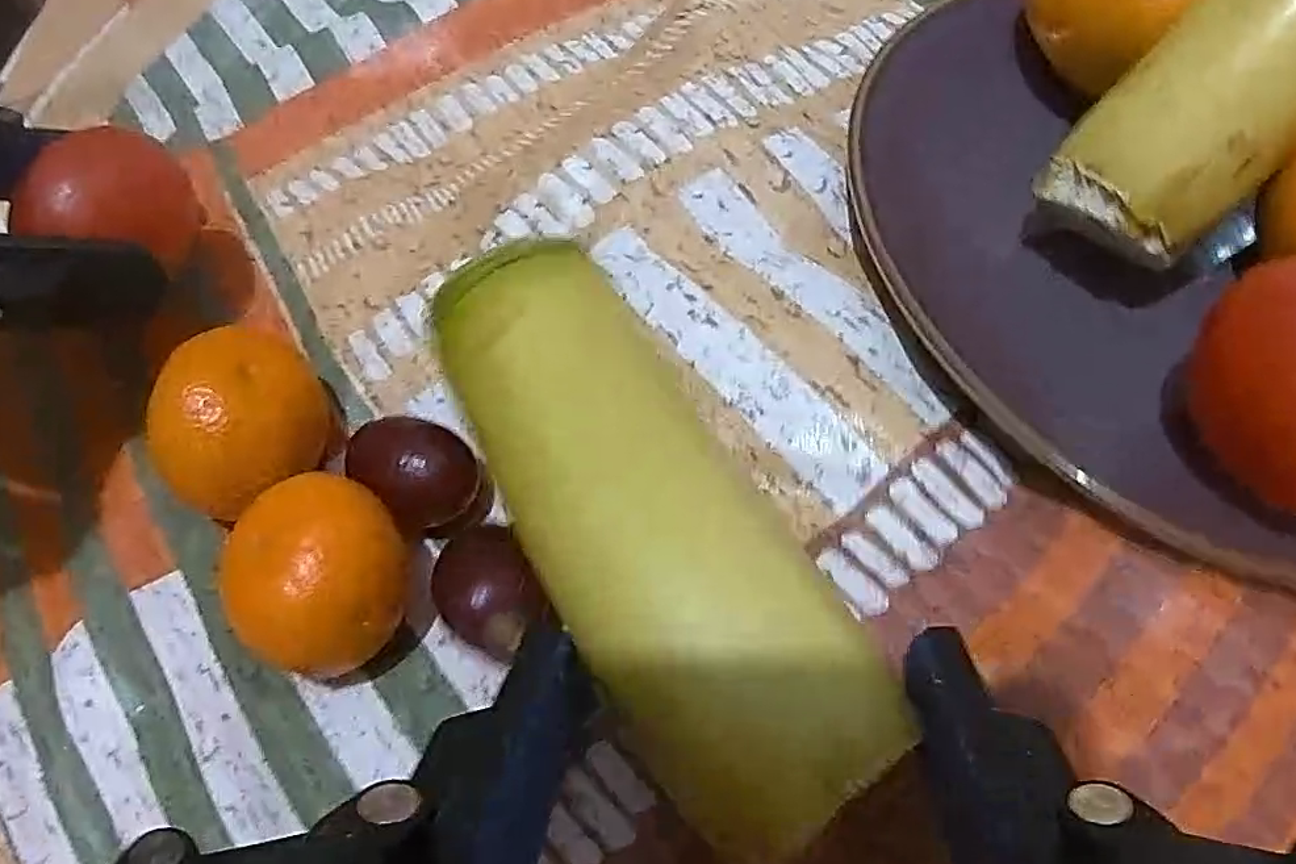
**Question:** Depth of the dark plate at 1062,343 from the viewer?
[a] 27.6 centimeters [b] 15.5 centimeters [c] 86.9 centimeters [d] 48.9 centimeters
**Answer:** b

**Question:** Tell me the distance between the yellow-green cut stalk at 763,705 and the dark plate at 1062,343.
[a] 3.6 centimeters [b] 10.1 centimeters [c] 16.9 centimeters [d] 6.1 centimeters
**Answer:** b

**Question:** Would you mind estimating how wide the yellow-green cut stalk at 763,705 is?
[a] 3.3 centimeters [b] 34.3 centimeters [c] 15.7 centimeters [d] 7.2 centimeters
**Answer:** a

